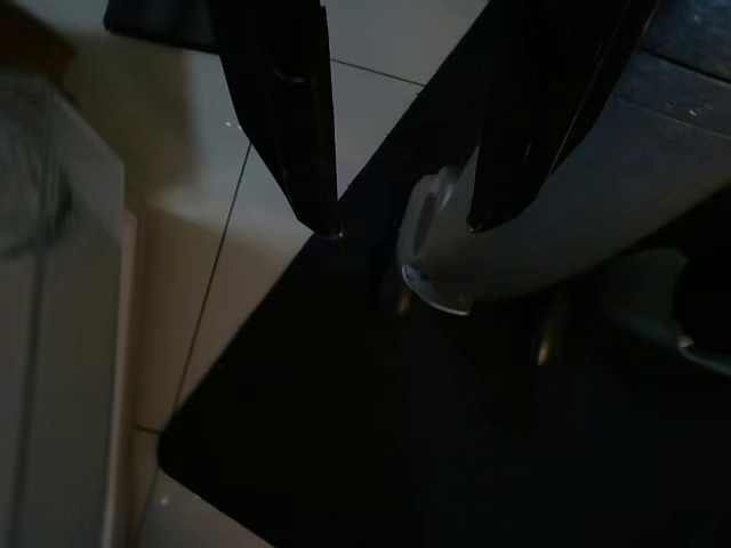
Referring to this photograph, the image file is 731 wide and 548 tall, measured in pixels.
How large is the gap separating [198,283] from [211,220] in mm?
89

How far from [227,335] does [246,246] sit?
4.91 inches

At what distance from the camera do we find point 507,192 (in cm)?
9.1

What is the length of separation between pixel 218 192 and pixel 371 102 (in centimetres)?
25.9

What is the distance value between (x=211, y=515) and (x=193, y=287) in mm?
309

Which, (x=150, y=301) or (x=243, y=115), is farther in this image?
(x=150, y=301)

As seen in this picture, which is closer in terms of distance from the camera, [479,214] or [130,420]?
[479,214]

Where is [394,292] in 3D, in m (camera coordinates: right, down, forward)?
(0.042, 0.013, 0.633)

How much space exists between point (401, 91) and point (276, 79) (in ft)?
2.164

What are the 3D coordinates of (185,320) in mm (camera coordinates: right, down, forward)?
(-241, 50, 612)

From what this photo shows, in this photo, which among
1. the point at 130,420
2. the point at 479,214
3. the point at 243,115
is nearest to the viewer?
the point at 243,115

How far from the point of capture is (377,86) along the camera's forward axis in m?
0.670

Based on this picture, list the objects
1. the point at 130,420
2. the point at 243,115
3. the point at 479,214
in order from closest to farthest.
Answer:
the point at 243,115 → the point at 479,214 → the point at 130,420

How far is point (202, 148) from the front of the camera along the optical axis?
0.632m

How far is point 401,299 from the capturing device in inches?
24.94

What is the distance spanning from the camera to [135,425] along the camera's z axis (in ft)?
1.964

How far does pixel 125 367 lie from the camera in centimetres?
57.7

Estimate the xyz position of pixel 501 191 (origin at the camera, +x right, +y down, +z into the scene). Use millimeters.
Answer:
(28, -19, 92)

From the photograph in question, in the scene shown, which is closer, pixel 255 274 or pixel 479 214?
pixel 479 214

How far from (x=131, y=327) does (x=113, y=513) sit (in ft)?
0.747

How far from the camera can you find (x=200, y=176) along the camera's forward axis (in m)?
0.629

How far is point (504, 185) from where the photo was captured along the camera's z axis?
0.090 metres

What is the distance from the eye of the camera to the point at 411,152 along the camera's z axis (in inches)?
26.03
